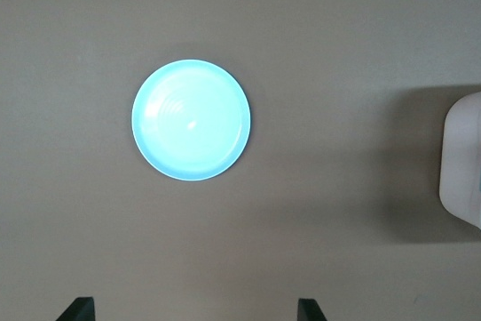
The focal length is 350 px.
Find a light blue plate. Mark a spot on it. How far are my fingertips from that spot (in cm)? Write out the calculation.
Where the fingertips would meet: at (195, 318), depth: about 16.4 cm
Light blue plate: at (190, 112), depth: about 54.7 cm
Ahead = object depth - fingertip depth = 54.7 - 16.4 = 38.3 cm
Right of the fingertips: about -3.3 cm
Down from the fingertips: about -18.2 cm
Distance = sqrt(ahead^2 + right^2 + down^2) = sqrt(38.3^2 + (-3.3)^2 + (-18.2)^2) = 42.5 cm
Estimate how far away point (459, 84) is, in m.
0.537
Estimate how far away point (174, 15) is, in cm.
52.6
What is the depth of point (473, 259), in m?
0.587
